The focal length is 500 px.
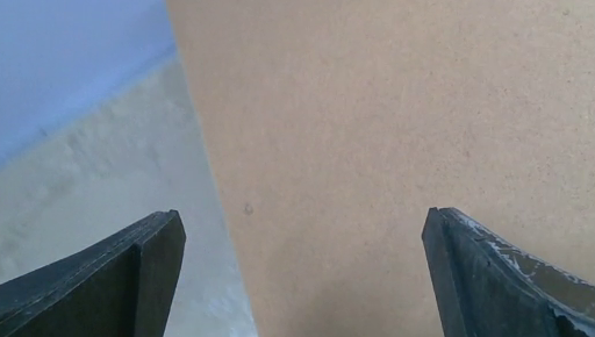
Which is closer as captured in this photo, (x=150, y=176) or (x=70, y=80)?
(x=150, y=176)

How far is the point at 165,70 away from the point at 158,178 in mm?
143

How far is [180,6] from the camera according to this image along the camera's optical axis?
31.7cm

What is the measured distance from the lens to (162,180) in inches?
20.19

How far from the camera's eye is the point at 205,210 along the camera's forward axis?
0.48 meters

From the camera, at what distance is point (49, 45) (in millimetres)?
543

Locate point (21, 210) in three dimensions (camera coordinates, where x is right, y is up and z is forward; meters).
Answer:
(-0.289, -0.044, 0.546)

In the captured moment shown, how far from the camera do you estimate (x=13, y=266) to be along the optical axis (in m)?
0.52

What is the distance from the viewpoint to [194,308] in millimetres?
440

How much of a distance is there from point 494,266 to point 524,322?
17 mm

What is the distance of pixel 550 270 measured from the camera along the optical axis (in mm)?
94

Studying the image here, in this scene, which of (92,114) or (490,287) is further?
(92,114)

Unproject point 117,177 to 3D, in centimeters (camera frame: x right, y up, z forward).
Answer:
(-18.5, -0.8, 53.1)

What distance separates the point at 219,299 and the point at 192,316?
0.03 m

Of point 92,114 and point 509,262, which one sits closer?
point 509,262

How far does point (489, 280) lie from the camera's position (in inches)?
3.92

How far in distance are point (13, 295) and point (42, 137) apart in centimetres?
56.0

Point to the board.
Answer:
(528, 64)
